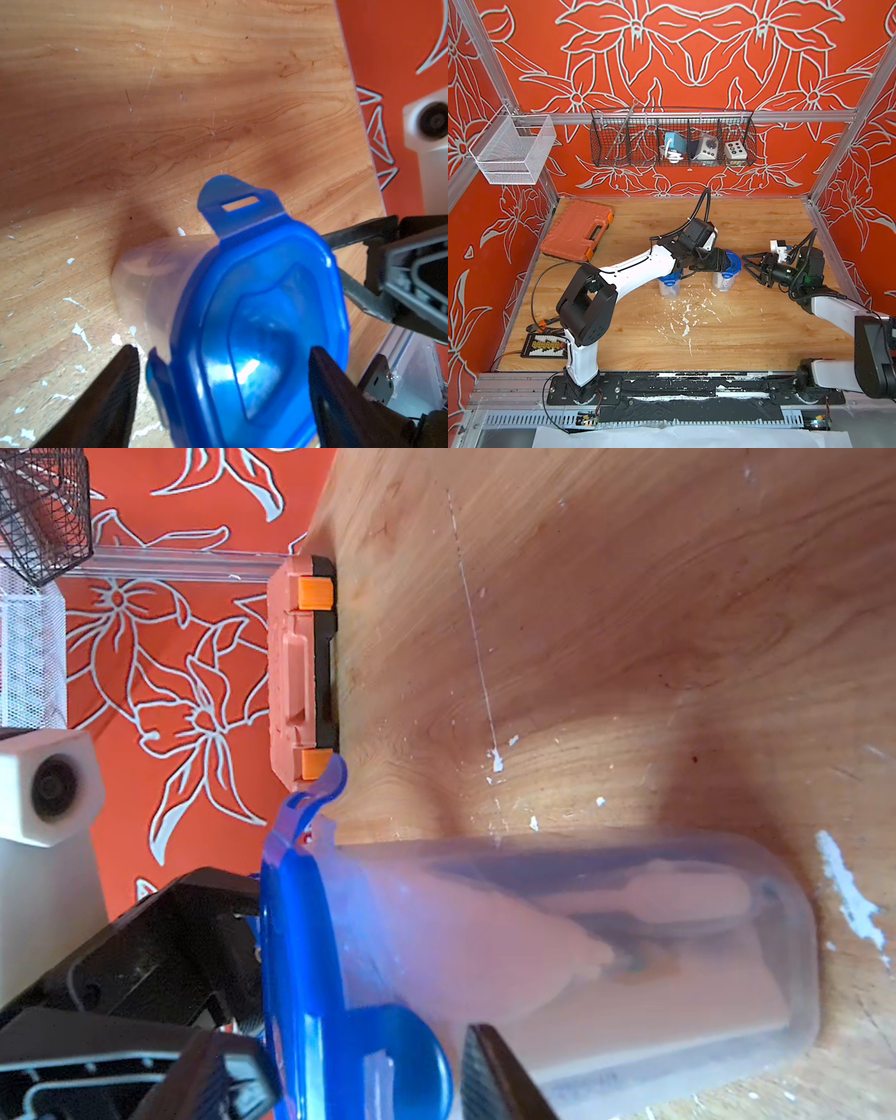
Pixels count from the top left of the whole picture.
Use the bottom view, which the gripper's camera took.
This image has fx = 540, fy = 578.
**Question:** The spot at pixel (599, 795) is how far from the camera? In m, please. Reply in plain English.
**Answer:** Along the camera's viewing axis, the spot at pixel (599, 795) is 0.247 m out.

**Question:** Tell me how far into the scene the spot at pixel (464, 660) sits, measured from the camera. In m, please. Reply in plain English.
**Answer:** The image puts the spot at pixel (464, 660) at a depth of 0.345 m.

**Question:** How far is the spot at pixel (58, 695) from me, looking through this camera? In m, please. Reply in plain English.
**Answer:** The camera sees the spot at pixel (58, 695) at a depth of 0.667 m.

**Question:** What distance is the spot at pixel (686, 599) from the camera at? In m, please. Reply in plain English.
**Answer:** From where the picture was taken, the spot at pixel (686, 599) is about 0.201 m away.

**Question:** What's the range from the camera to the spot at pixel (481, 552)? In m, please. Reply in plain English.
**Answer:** From where the picture was taken, the spot at pixel (481, 552) is about 0.318 m away.

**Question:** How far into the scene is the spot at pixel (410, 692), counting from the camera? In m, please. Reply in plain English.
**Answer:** The spot at pixel (410, 692) sits 0.429 m from the camera.

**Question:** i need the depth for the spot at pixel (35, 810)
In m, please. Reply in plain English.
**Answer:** Relative to the camera, the spot at pixel (35, 810) sits at a depth of 0.145 m.

